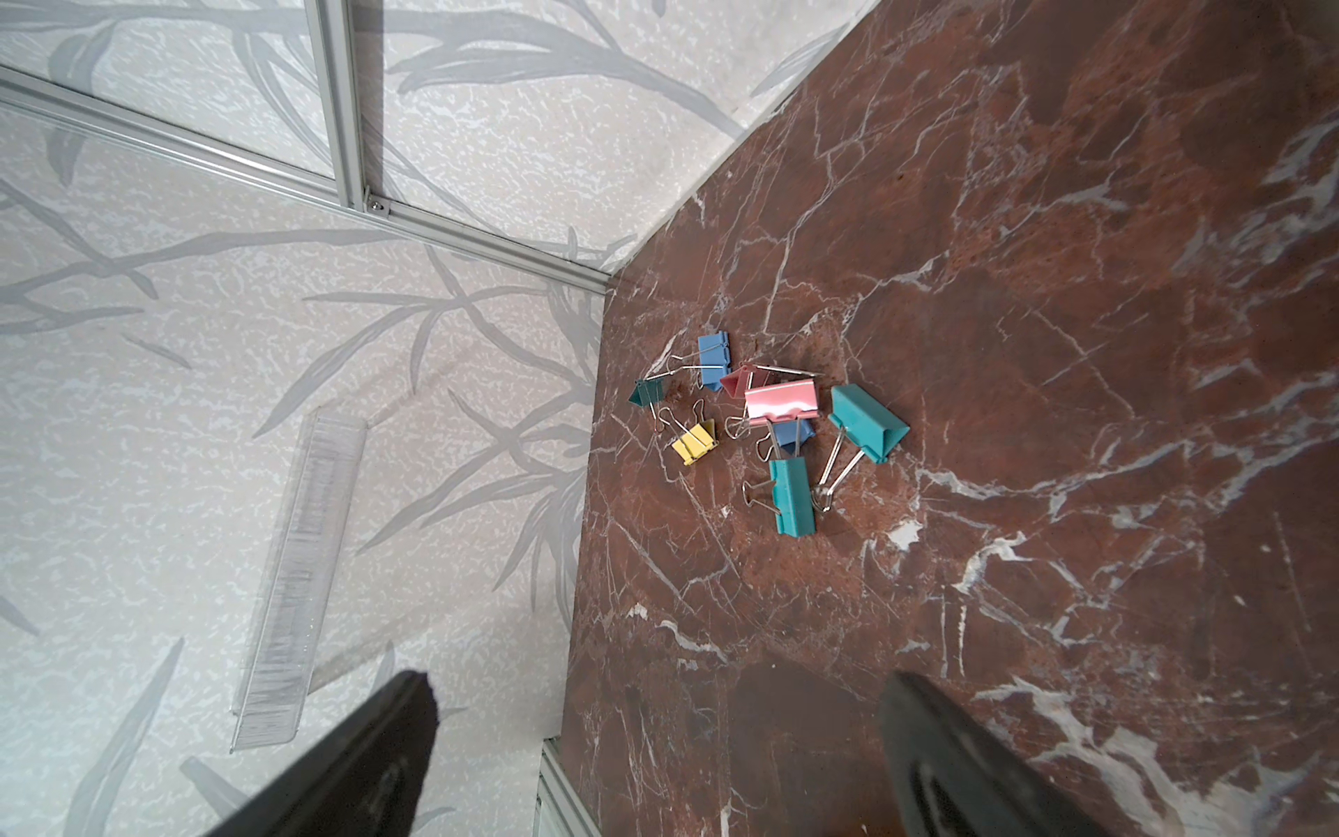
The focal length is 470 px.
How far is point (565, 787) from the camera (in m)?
0.643
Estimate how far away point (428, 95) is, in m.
0.529
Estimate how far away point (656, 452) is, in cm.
56.3
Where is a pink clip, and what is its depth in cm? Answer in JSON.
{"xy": [783, 402], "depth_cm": 34.5}
